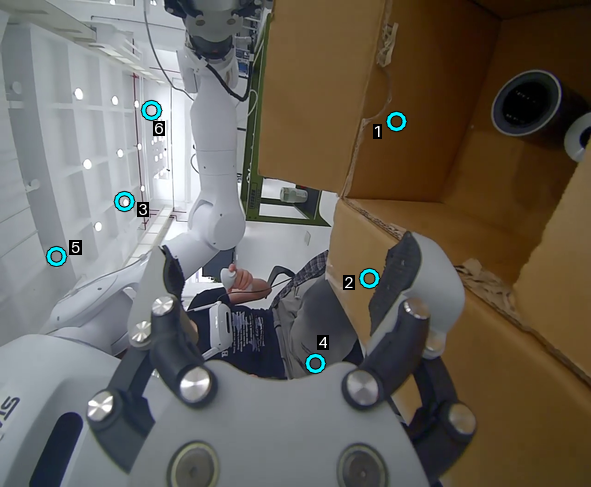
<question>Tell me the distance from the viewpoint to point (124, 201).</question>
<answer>604 cm</answer>
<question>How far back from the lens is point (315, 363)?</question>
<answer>71 cm</answer>
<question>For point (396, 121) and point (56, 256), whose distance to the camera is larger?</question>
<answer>point (56, 256)</answer>
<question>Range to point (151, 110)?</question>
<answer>610 cm</answer>
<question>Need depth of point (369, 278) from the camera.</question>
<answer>21 cm</answer>
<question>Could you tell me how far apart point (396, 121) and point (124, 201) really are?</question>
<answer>749 cm</answer>
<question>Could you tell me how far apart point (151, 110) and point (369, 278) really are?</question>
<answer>795 cm</answer>
